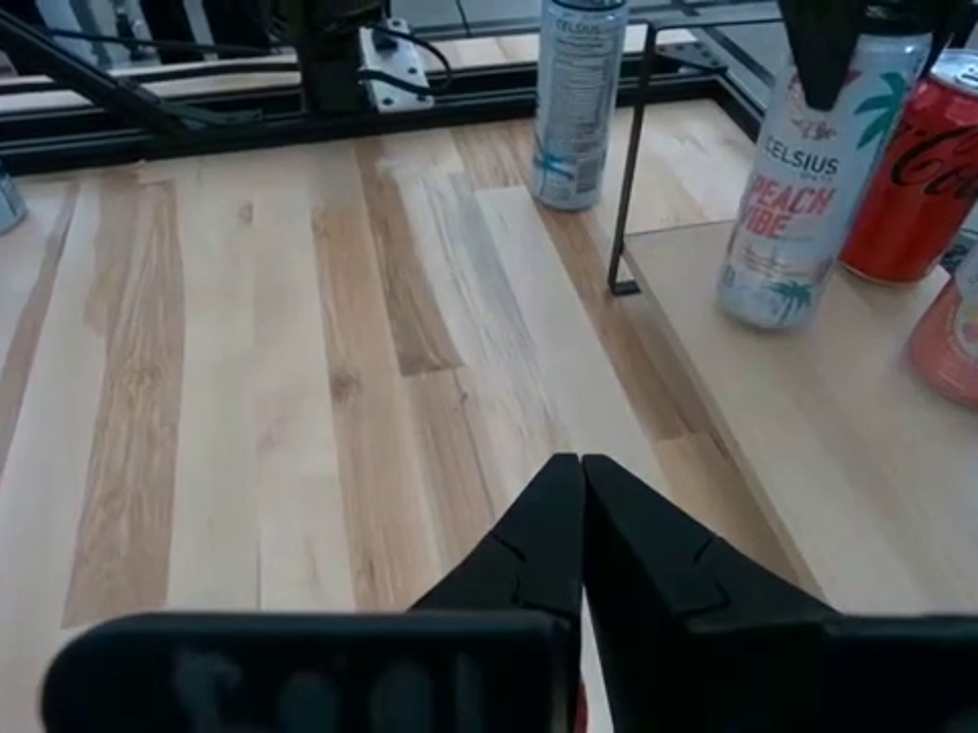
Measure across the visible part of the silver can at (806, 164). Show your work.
True size ≈ 5.5 cm
Endpoints: (758, 143), (864, 190)
Size in pixels = √((864 − 758)² + (190 − 143)²) = 116 px
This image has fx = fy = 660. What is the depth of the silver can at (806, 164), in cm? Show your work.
Depth = focal length × true size / size in pixels = 660 × 5.5 / 116 = 31.3 cm
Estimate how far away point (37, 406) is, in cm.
38.5
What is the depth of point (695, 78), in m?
0.646
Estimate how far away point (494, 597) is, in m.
0.061
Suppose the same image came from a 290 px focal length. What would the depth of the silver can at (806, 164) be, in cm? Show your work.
Depth = focal length × true size / size in pixels = 290 × 5.5 / 116 = 13.8 cm
